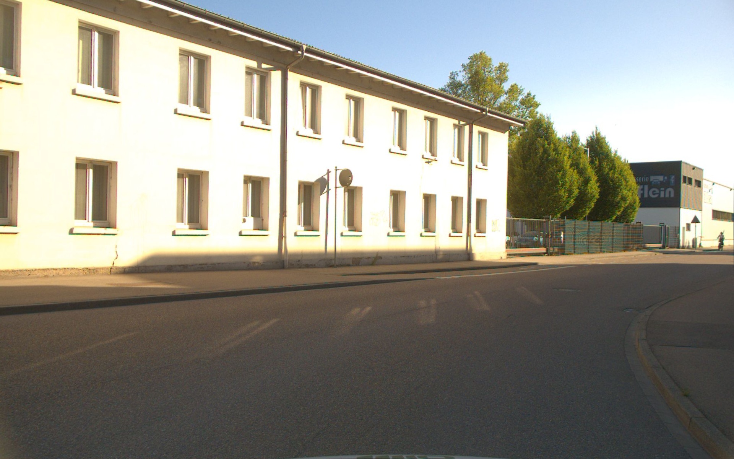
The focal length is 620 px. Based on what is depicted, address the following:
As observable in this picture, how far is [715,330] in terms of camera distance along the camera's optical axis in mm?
9443

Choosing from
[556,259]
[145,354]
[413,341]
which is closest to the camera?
[145,354]

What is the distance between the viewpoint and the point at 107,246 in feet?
48.2

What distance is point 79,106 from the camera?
46.2 feet

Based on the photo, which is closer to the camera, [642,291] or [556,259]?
[642,291]

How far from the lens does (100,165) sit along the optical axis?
14.8 meters

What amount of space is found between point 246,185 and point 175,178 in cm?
253

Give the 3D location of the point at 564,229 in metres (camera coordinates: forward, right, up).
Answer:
(37.47, 11.61, -0.23)

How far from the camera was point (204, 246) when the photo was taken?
16781mm

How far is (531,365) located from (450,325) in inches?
114

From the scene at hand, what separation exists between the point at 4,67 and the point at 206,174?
5384 millimetres

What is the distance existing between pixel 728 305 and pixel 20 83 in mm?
15481

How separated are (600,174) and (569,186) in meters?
5.53

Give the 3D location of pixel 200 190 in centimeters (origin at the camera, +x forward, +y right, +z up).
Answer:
(1702, -474, 93)

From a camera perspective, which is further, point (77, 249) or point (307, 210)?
point (307, 210)

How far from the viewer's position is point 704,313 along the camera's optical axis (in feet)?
38.1

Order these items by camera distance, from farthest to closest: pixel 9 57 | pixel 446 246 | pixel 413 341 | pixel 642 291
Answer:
pixel 446 246 → pixel 642 291 → pixel 9 57 → pixel 413 341

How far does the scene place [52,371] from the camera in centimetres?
610

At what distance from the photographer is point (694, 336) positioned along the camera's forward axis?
8926mm

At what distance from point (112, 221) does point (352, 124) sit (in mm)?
9436

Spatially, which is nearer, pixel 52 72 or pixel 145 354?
pixel 145 354

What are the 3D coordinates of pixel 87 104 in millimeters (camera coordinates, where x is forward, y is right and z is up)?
(14242, -6592, 2661)

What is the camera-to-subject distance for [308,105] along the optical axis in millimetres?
20095
